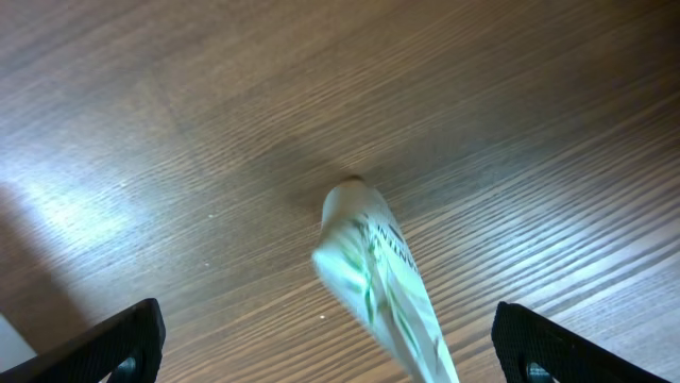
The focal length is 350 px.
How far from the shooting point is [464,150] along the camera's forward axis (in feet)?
0.968

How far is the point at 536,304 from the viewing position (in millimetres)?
322

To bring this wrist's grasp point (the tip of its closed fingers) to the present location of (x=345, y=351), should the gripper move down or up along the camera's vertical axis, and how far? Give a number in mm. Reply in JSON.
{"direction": "down", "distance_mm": 117}

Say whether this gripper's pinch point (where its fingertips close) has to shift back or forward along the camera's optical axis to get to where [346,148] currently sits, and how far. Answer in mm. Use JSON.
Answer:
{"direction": "forward", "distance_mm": 197}

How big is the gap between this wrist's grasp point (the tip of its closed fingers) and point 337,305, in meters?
0.233

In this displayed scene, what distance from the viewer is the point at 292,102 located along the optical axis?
0.933 ft

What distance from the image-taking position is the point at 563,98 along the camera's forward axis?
11.42 inches

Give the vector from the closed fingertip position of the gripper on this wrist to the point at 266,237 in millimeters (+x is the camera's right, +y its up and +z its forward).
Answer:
(-62, -7, 208)

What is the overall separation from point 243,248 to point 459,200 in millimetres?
194

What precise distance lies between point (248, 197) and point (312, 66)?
0.400 feet

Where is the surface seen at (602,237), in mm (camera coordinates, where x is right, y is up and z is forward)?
(244, -43, 313)

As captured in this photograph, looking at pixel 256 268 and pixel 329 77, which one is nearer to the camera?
pixel 329 77

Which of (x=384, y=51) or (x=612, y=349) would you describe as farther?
(x=612, y=349)

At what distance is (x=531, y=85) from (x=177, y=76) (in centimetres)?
29.3

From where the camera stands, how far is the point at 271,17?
0.896 ft

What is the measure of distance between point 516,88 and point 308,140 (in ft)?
0.592

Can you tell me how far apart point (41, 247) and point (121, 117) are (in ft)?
0.448

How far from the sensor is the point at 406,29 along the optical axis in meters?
0.277

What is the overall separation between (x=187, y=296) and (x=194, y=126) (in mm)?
152

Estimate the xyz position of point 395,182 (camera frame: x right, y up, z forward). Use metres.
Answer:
(0.051, 0.007, 0.298)

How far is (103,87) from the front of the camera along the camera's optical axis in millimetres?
278

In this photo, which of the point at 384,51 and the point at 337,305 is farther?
the point at 337,305

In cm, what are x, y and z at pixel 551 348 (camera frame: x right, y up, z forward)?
(4.6, -3.4, 7.4)

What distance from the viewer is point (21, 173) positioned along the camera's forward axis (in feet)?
0.942

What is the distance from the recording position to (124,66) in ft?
0.905
